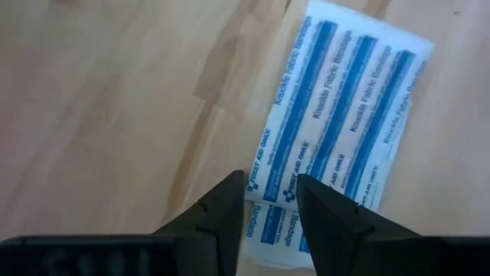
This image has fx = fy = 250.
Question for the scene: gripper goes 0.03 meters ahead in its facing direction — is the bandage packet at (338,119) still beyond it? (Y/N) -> N
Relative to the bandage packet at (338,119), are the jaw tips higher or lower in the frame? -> Lower
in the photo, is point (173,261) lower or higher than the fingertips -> Lower
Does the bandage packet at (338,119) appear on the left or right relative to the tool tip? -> Right
